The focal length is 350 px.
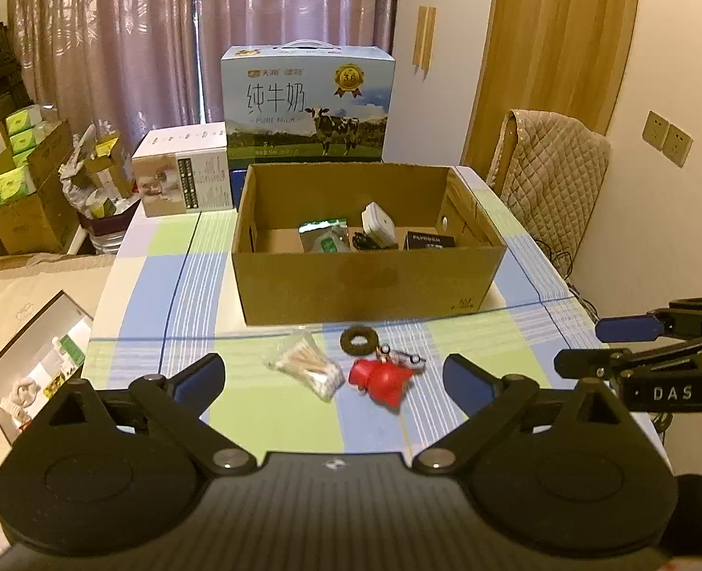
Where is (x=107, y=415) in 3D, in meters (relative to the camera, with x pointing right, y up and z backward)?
(-0.056, -0.031, -0.064)

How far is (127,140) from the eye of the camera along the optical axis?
4.387 feet

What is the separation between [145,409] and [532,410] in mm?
100

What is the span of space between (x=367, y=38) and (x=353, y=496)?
1.543 metres

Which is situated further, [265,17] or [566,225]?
[265,17]

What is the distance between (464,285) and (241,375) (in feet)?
0.988

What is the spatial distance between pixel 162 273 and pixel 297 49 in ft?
1.350

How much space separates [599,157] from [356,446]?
1.008 metres

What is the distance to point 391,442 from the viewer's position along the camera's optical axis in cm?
35.4

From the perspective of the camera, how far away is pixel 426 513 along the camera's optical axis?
0.047 meters

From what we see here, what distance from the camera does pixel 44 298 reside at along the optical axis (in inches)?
28.71

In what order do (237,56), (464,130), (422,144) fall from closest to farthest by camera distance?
(237,56) < (464,130) < (422,144)

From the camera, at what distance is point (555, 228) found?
92.5cm

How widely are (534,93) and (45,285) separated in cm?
146.8

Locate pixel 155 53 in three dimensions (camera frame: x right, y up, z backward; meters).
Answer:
(-0.834, 0.996, -1.091)

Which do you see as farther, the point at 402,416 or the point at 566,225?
the point at 566,225

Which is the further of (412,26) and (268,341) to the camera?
(412,26)

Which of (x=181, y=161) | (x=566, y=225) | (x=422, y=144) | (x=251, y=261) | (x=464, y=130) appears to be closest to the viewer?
(x=251, y=261)

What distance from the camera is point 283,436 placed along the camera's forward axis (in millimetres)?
349

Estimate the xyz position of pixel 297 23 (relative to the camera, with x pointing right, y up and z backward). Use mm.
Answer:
(-208, 1083, -1153)

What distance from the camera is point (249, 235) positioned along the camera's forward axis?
0.448 metres

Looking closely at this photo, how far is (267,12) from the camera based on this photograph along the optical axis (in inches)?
42.90

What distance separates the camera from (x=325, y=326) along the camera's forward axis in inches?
18.13
